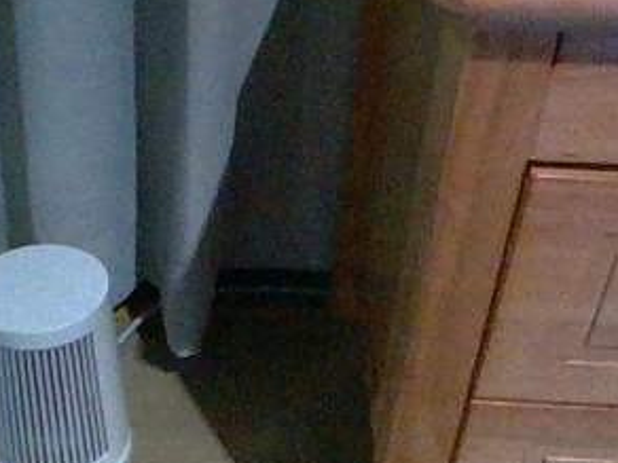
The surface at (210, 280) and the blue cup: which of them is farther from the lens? can't see any blue cup
